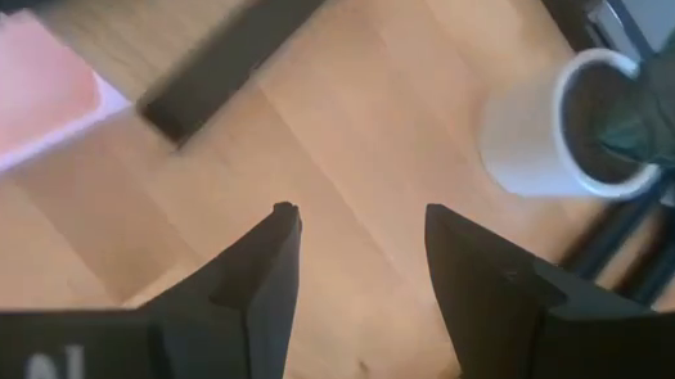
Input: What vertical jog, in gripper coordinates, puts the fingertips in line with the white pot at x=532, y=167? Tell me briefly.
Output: You'd move 54 mm down.
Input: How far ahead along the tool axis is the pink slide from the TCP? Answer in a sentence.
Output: The pink slide lies ahead of the gripper tips, along the gripper axis, by 119 mm.
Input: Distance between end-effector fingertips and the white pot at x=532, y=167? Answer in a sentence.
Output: Measured from the fingertips, the white pot is 222 mm away.
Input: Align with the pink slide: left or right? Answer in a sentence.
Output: The side of the gripper that the pink slide is on is the left.
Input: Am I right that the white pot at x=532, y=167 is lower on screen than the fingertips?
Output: No.
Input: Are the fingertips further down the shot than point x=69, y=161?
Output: Yes.
